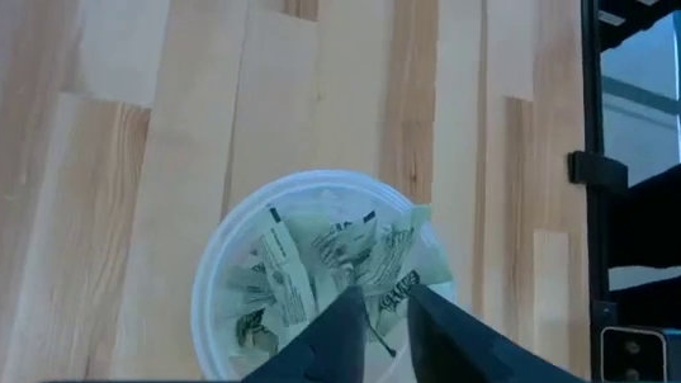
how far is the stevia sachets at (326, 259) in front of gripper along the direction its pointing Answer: 7.3 cm
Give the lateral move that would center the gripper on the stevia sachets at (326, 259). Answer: 2.2 cm to the left
